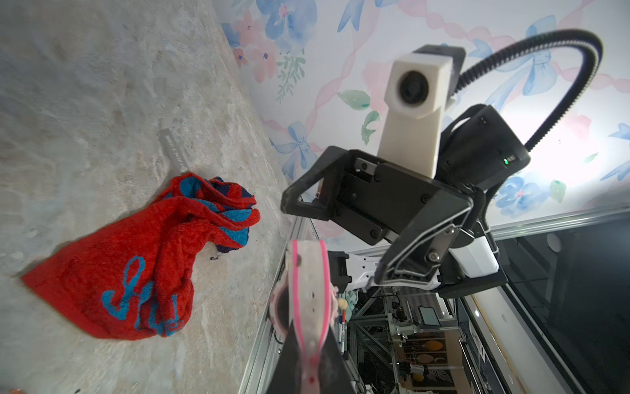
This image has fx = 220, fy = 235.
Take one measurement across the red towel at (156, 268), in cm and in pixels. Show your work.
True span ≈ 12.2 cm
Opposite edges: (125, 218), (189, 319)
Apparent span = √((189 - 125)² + (319 - 218)²) = 120 px
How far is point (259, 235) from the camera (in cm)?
45.7
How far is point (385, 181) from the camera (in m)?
0.183
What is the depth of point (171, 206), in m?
0.267
